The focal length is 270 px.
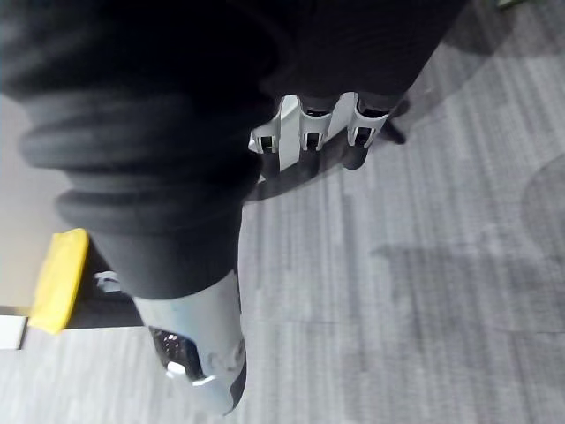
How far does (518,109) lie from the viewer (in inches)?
21.40

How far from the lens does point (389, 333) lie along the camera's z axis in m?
0.577

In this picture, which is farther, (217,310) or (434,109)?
(434,109)

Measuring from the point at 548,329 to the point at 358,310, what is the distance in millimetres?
326

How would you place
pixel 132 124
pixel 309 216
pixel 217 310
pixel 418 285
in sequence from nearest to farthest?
1. pixel 132 124
2. pixel 217 310
3. pixel 418 285
4. pixel 309 216

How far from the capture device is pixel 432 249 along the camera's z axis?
572 millimetres

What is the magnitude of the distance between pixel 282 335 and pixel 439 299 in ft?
1.335

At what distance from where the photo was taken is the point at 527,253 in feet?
1.551

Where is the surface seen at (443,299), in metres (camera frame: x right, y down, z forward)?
(0.339, 0.157, 0.533)

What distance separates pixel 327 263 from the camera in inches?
28.42

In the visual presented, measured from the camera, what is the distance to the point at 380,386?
0.558 meters

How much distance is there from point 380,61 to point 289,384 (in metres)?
0.783

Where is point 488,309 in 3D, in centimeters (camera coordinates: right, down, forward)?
(39.2, 16.3, 48.4)

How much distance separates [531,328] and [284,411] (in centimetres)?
56.0

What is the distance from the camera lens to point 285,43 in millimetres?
46

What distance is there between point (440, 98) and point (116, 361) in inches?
66.34

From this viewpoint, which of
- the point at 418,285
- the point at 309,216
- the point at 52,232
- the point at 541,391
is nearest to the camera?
the point at 541,391

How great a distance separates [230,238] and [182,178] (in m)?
0.019

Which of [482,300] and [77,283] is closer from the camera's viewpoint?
[482,300]

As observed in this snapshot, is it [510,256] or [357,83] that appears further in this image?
[510,256]

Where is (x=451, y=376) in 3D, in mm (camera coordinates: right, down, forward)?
(328, 288, 489)

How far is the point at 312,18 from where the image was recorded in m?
0.046

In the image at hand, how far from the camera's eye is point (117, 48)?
0.033 m
